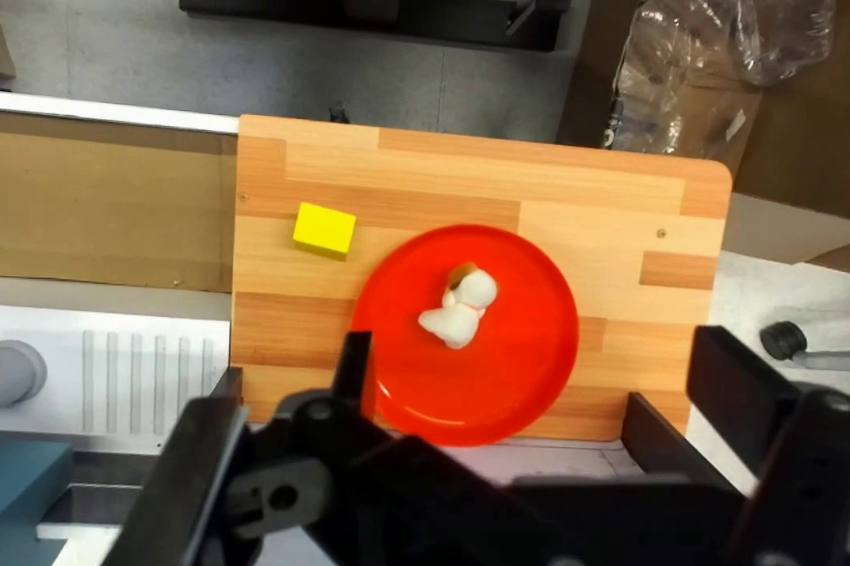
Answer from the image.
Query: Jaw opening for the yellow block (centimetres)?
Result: About 4.3 centimetres
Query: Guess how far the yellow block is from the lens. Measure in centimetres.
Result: About 42.7 centimetres
